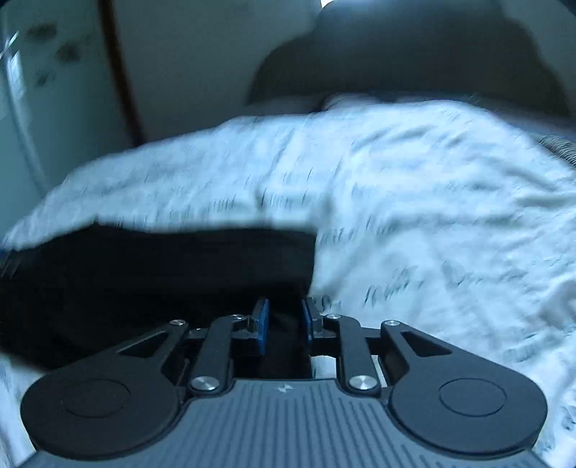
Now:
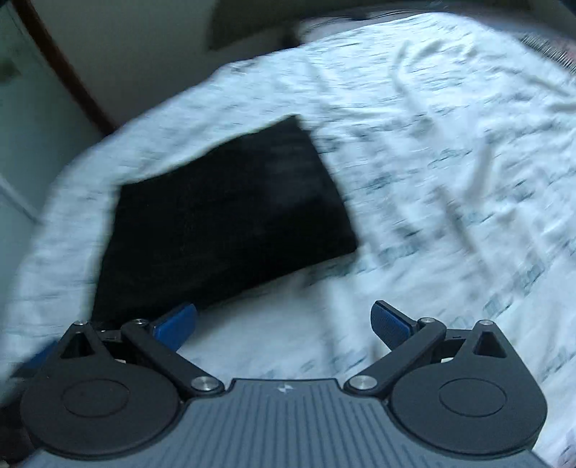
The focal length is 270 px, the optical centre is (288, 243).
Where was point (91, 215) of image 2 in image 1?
[75, 205]
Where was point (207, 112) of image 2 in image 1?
[190, 154]
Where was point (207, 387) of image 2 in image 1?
on the gripper
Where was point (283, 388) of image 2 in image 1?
on the gripper
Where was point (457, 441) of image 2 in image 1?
on the gripper
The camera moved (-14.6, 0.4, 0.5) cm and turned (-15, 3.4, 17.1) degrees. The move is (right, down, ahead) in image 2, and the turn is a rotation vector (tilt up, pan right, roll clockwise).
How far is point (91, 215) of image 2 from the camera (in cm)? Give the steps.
In image 1: (75, 205)
Lens distortion: too large to triangulate
Estimated depth ≈ 37.6 cm
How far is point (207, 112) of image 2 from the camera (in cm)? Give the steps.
In image 1: (190, 154)
Lens distortion: too large to triangulate
Estimated depth ≈ 42.7 cm
